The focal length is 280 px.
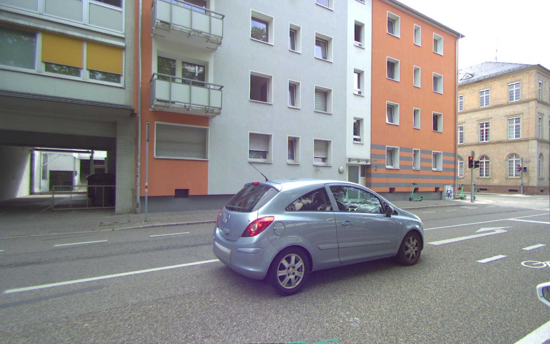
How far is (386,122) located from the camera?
58.6ft

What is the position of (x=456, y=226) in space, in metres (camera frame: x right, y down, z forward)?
(5.32, 1.49, 8.37)

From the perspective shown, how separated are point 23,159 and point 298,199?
880 inches

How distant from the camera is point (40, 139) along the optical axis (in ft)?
43.9

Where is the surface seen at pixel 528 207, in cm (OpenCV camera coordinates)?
(1317, 167, 1477)

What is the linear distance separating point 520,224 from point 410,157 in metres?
10.7

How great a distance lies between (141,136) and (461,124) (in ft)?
131

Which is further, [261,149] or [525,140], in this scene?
[525,140]

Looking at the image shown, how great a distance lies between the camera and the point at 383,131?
17.8 meters

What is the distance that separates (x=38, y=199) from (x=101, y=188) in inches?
196

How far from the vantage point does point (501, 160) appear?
33402mm

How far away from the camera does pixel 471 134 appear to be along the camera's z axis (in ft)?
118

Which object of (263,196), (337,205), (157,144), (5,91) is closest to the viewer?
(263,196)

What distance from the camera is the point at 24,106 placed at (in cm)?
912

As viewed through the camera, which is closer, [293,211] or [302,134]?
[293,211]

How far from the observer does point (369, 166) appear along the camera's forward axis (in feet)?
56.5

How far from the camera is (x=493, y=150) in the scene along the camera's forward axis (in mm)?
34108

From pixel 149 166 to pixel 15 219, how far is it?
414cm

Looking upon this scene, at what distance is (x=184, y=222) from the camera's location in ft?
30.6

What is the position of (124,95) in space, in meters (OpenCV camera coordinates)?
(-5.75, -2.82, 10.59)

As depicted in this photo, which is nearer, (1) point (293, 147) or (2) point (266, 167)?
(2) point (266, 167)

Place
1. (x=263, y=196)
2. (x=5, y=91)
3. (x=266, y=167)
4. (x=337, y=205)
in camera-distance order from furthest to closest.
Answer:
(x=266, y=167)
(x=5, y=91)
(x=337, y=205)
(x=263, y=196)

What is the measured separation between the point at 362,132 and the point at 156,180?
11801 mm
